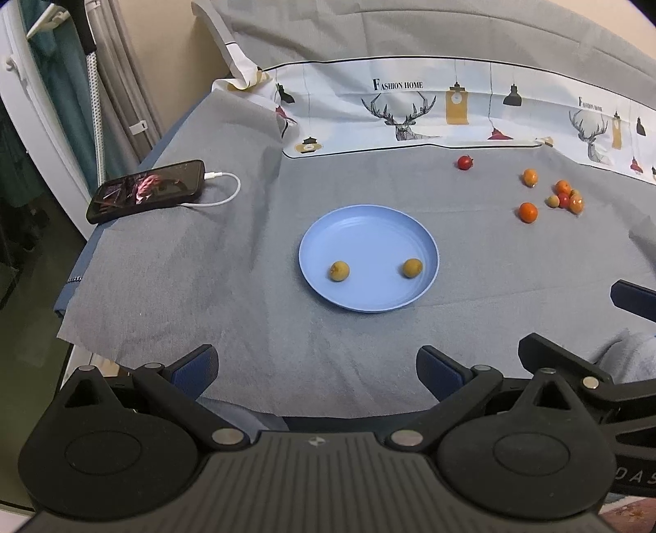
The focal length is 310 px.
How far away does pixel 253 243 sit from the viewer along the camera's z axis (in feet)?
1.403

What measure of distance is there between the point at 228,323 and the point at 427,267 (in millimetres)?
274

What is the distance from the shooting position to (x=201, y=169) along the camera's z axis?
346 millimetres

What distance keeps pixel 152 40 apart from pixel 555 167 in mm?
1211

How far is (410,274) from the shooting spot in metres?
0.403

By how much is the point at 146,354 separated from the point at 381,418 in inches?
10.08

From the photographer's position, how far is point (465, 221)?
18.69 inches

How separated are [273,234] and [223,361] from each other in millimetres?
243

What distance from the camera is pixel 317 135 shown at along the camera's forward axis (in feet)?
2.249

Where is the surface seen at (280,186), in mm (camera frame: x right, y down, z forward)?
(-75, -168, 564)

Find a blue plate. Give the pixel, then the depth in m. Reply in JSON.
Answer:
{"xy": [369, 229], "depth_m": 0.470}

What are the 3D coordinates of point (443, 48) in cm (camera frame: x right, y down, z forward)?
(29.4, -53.5, 53.4)

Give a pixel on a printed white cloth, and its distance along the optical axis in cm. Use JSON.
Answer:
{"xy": [451, 110], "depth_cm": 64.5}

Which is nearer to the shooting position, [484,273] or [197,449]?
[197,449]

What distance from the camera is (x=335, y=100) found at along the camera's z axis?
64.7 centimetres

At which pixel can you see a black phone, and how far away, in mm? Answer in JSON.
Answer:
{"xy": [148, 190], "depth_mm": 321}

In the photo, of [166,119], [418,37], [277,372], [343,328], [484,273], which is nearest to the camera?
[277,372]

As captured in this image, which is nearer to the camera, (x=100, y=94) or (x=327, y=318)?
(x=327, y=318)

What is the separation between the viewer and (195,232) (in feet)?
1.045

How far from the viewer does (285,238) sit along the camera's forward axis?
47.4 centimetres
